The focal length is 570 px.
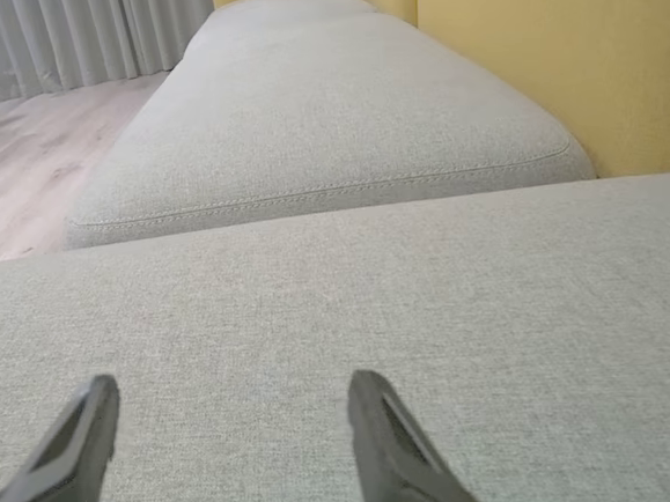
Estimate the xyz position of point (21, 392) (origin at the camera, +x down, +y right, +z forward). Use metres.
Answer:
(0.063, -0.142, 0.235)

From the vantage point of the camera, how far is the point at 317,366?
0.242 meters

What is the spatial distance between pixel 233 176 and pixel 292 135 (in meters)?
0.090

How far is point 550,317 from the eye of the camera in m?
0.267

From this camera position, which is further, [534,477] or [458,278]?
[458,278]

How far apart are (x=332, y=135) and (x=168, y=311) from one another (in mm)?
383

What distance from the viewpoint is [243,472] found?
191mm

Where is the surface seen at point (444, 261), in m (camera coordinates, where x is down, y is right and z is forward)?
(0.007, 0.057, 0.321)

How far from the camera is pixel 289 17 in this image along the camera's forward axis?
1537 millimetres

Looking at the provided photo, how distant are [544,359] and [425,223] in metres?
0.154

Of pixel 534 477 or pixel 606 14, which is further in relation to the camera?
pixel 606 14

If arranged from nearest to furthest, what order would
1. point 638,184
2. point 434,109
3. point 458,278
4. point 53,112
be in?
point 458,278 → point 638,184 → point 434,109 → point 53,112

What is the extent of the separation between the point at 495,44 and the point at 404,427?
37.34 inches

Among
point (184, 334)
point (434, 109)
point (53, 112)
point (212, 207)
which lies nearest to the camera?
point (184, 334)

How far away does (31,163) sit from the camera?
6.915ft

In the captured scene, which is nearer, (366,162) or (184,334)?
(184,334)

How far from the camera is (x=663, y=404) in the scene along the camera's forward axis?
21.7 centimetres

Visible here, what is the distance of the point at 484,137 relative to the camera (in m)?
0.612

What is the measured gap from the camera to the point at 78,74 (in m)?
3.526

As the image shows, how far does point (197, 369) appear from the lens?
0.799 ft

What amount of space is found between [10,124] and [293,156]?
9.157ft

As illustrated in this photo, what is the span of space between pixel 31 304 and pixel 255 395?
0.571 ft

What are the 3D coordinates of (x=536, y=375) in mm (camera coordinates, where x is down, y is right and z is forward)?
(49, 77, 232)
